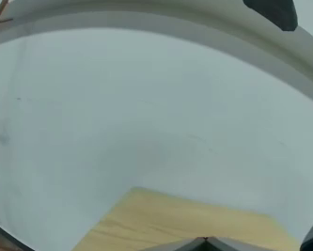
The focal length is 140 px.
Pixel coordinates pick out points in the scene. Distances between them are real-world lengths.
Going straight from point x=208, y=205 to point x=107, y=116 covers 0.499 m.
A straight line from point x=289, y=227 to point x=101, y=116 would be 1.025 m long.
The depth at point x=169, y=134 is 0.503 m.
Relative to the camera, point x=208, y=205 sits at a depth of 0.447 m.
Judging by eye, point x=101, y=116 is 0.546 m from the camera.
The distance separating point x=116, y=123 and point x=306, y=212 is roughly 1.013 m.
